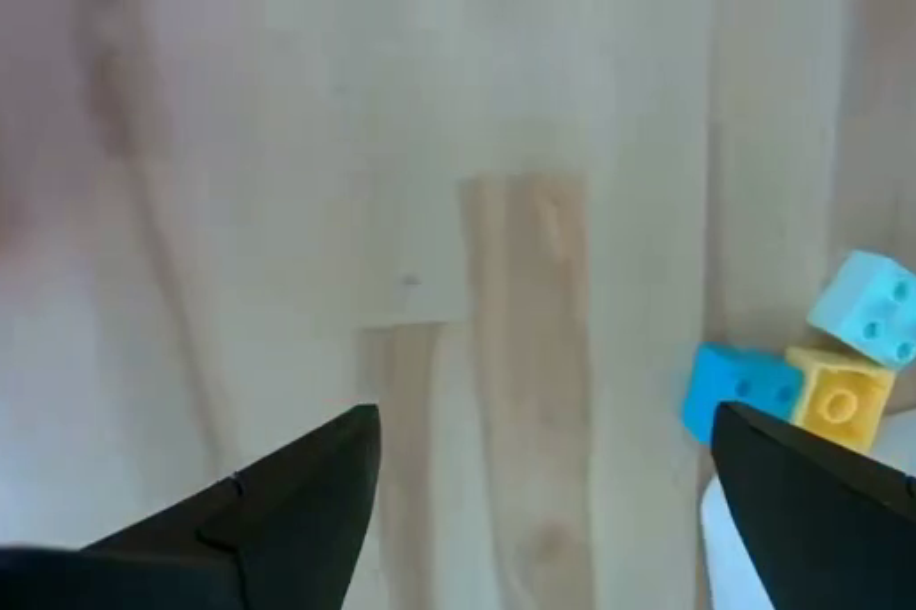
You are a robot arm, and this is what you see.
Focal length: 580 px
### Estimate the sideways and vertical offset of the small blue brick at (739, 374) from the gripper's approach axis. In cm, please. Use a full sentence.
In the gripper frame, pointing the fingers straight at the small blue brick at (739, 374) calls for a shift of 7.4 cm right and 3.0 cm down.

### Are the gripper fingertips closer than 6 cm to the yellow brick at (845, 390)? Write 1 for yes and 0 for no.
0

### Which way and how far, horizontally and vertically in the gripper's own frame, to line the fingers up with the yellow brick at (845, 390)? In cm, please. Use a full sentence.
To center the yellow brick at (845, 390) on the tool axis, the gripper moves 11.4 cm right and 3.7 cm down.

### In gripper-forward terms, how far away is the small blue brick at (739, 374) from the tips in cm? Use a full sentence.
The fingertips would draw level with the small blue brick at (739, 374) after a forward move of 8.8 cm.

